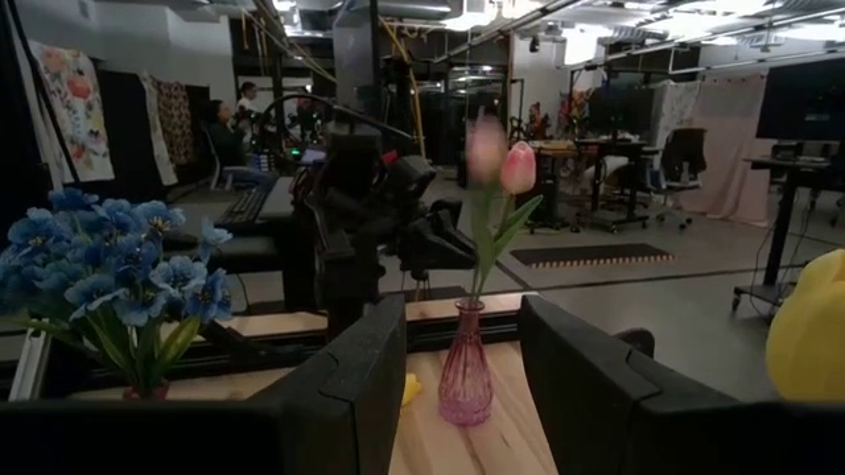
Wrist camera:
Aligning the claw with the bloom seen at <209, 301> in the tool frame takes 15.8 centimetres to the left and 8.5 centimetres down.
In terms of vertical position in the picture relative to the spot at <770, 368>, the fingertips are further up.
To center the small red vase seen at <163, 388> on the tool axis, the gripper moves 25.1 centimetres to the left and 20.7 centimetres down.
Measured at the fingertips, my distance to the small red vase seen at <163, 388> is 39.2 centimetres.
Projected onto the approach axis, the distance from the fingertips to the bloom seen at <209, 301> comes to 16.0 centimetres.
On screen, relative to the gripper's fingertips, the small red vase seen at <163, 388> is lower.
